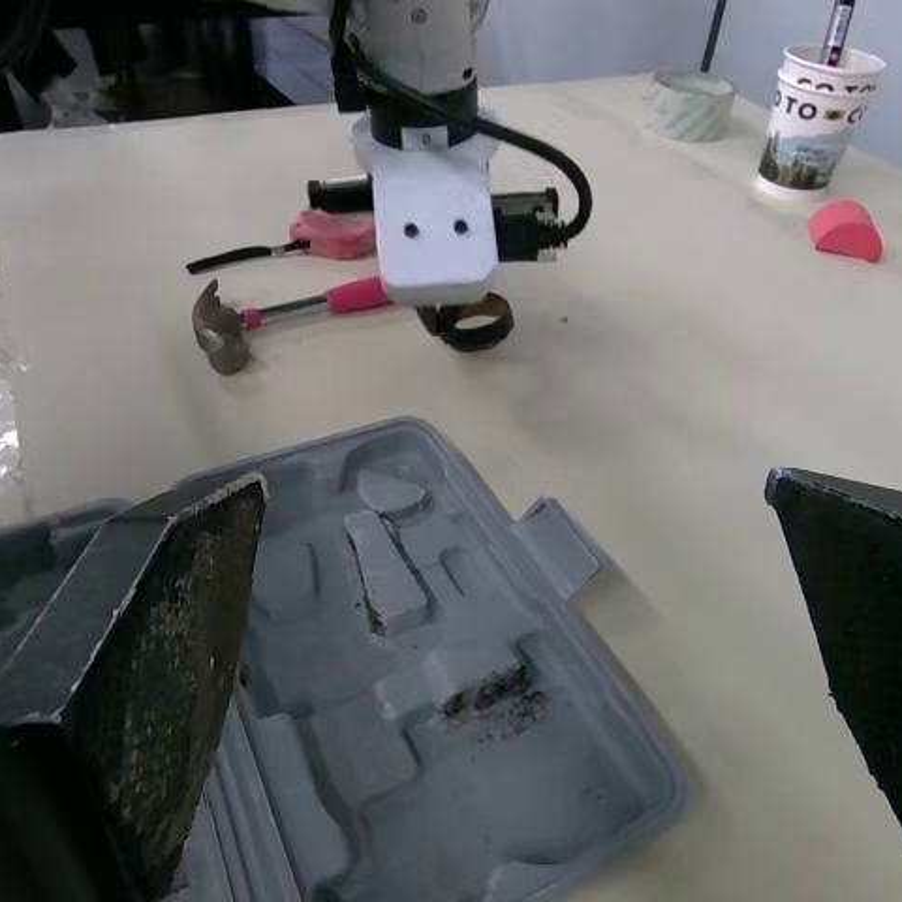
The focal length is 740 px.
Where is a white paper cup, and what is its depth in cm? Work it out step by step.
Position in the image: (820, 128)
Opposite edges: (798, 199), (824, 93)
Size in pixels = √((824 − 798)² + (199 − 93)²) = 109 px
Actual size ≈ 7.9 cm
Distance from the camera = focal length × actual size / size in pixels = 740 × 7.9 / 109 = 53.6 cm
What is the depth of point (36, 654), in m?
0.058
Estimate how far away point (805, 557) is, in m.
0.093
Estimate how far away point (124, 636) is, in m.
0.061
